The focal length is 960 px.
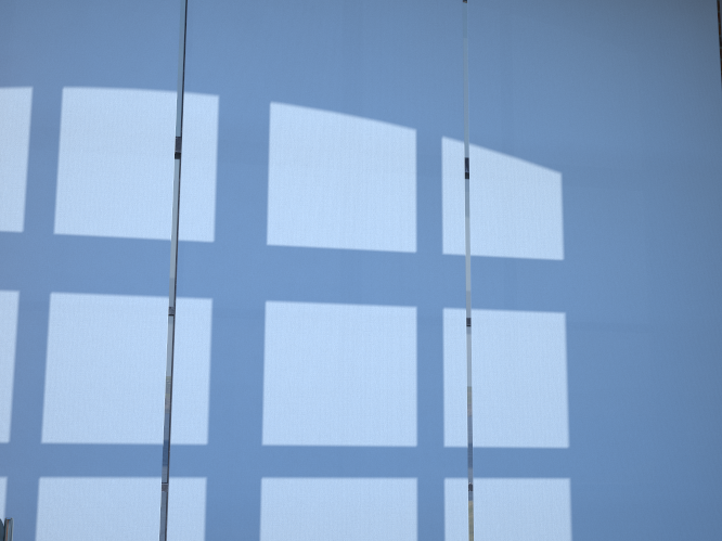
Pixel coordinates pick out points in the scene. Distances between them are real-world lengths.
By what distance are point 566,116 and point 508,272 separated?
0.84 m

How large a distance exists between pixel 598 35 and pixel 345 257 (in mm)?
1741

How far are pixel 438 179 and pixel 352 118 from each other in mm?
487

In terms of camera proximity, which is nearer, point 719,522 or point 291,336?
point 291,336

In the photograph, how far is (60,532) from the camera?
151 inches

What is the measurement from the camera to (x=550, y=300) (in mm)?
4518

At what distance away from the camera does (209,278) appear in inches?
163

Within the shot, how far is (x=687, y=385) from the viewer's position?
15.2ft

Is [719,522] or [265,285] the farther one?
[719,522]

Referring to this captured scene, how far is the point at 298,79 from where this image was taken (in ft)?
14.4

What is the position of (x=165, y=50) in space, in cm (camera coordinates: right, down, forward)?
(-87, -98, 425)

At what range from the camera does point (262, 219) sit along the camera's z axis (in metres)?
4.24

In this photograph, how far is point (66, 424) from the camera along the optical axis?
3.91m

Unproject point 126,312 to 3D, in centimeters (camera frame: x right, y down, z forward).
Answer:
(-99, 18, 404)

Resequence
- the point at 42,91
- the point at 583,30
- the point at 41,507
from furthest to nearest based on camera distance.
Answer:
the point at 583,30 → the point at 42,91 → the point at 41,507

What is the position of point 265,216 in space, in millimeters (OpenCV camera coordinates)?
(-426, -240, 4249)

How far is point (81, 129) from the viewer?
4111 millimetres

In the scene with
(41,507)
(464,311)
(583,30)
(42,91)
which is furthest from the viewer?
(583,30)

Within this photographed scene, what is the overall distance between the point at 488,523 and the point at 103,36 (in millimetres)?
2742

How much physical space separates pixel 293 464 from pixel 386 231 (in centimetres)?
112

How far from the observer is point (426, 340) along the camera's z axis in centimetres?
434

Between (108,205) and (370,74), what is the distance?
1349mm

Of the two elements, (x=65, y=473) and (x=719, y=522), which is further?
(x=719, y=522)
